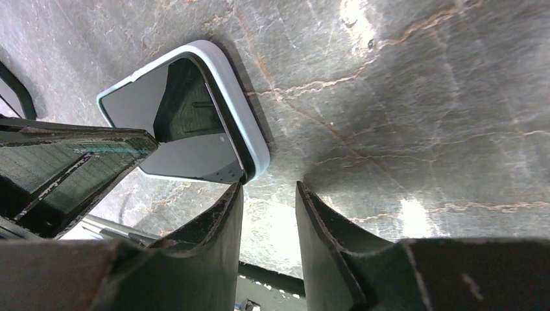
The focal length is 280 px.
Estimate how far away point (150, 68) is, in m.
0.15
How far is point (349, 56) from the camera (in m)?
0.10
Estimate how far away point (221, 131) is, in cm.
14.4
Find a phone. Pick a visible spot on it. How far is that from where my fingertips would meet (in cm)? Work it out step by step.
Where the fingertips would meet: pixel (269, 189), depth ≈ 14.9 cm
Phone: pixel (178, 100), depth ≈ 15.2 cm
Ahead = object depth - fingertip depth = 15.2 - 14.9 = 0.3 cm
Right of the fingertips ≈ -5.0 cm
Down from the fingertips ≈ -4.8 cm
Straight-line distance = sqrt(ahead^2 + right^2 + down^2) = sqrt(0.3^2 + (-5.0)^2 + (-4.8)^2) = 6.9 cm
